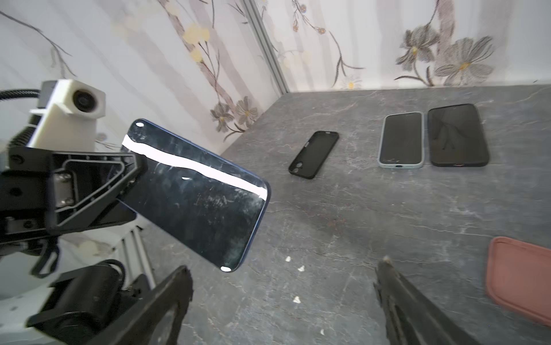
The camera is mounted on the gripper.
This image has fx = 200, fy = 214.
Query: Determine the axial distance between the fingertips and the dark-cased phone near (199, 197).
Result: 7 centimeters forward.
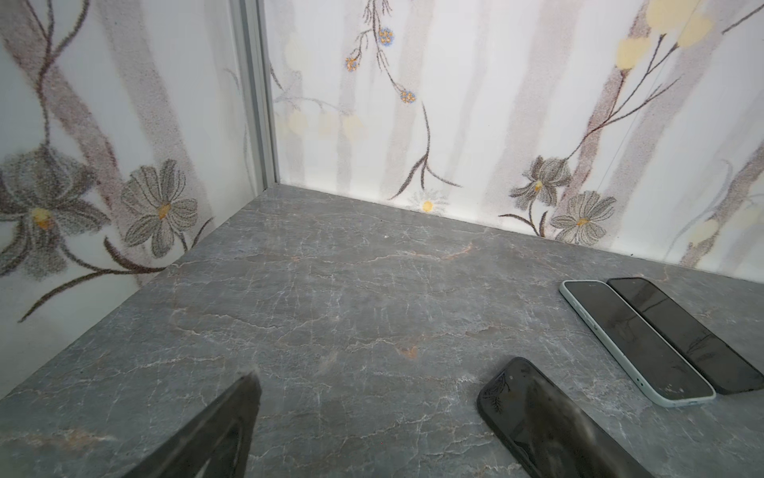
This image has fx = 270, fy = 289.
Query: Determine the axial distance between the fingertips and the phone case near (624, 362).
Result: 13 centimeters forward.
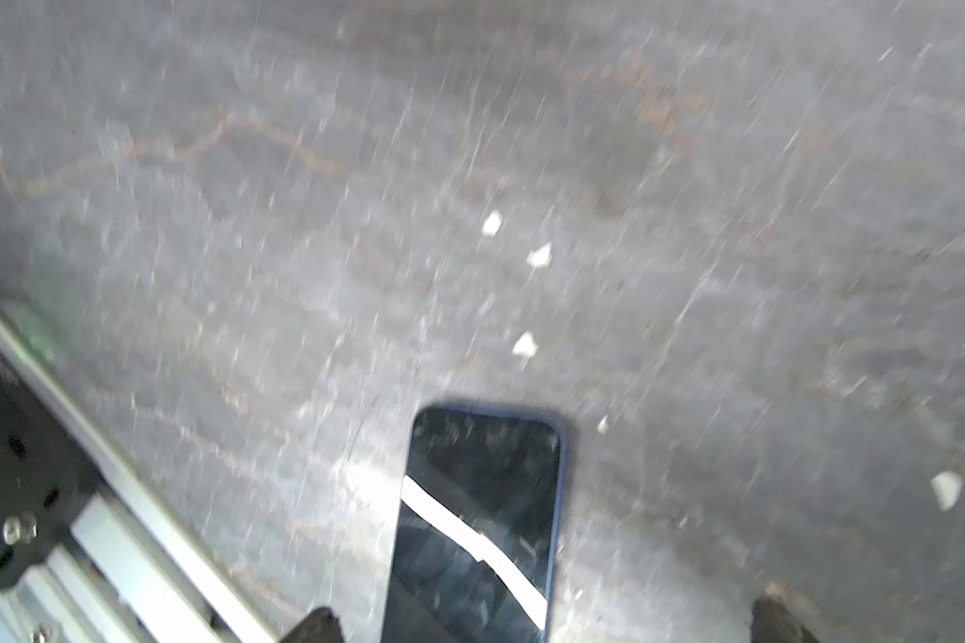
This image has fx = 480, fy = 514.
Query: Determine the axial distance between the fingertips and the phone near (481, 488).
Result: 10 centimeters forward.
